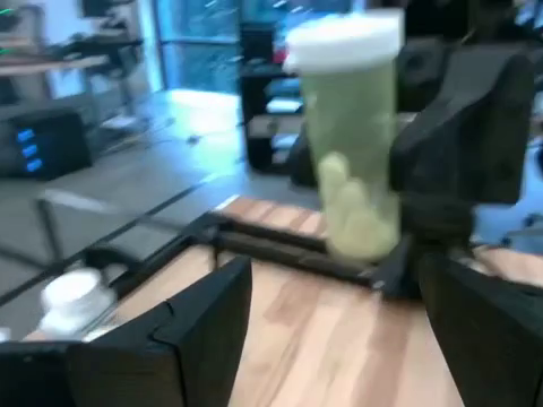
Prompt: Is it more than 180 mm from the camera to the spot at pixel (218, 297)?
Response: no

Prompt: Length of the straight line joining the spot at pixel (144, 122) and the spot at pixel (405, 158)?
Response: 4591 mm

Prompt: Which has the larger distance to the camera, the spot at pixel (256, 366) or the spot at pixel (473, 179)?
Response: the spot at pixel (256, 366)

Prompt: From where the camera stands, is the spot at pixel (405, 158) or the spot at pixel (496, 218) closer?
Response: the spot at pixel (405, 158)

Prompt: What's the camera depth reading for the spot at pixel (5, 153)?
Response: 3018 mm

Prompt: Under 8200 mm from the camera, the spot at pixel (144, 122)?
Response: yes

Prompt: How far are the spot at pixel (496, 218) and the spot at pixel (218, 297) from each other?
Response: 2590 mm

